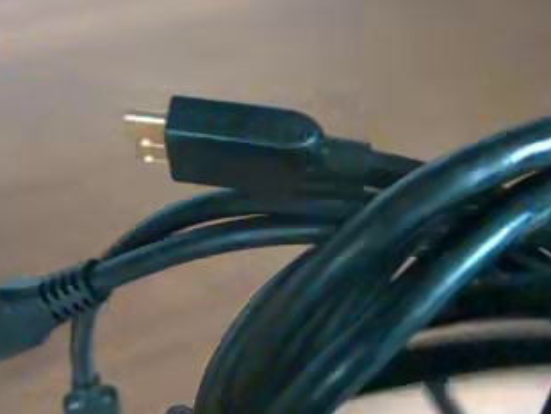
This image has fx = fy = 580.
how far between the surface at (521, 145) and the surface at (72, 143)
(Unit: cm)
35.4

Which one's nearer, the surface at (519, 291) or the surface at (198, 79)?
surface at (519, 291)

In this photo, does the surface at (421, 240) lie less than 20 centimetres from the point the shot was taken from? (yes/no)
Yes.

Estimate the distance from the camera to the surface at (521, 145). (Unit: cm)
8.7

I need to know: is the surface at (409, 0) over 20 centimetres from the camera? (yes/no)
Yes.

